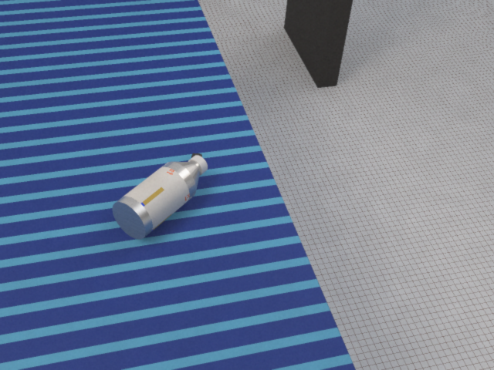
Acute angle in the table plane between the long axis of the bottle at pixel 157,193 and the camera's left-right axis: 53 degrees
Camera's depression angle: 44 degrees
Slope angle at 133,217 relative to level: 90 degrees
